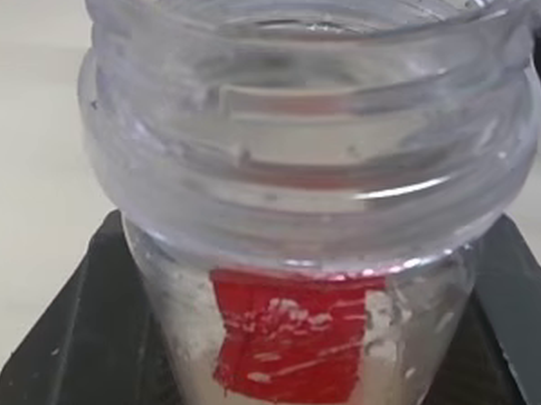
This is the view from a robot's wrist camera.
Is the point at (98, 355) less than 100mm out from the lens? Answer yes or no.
yes
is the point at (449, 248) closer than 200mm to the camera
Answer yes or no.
yes
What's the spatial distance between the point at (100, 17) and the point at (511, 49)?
about 34mm
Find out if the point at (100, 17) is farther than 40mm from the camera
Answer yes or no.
yes
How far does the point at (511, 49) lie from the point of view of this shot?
about 59mm
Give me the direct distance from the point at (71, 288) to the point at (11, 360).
about 9mm
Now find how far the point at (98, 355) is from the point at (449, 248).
about 31mm
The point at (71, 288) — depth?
about 68mm
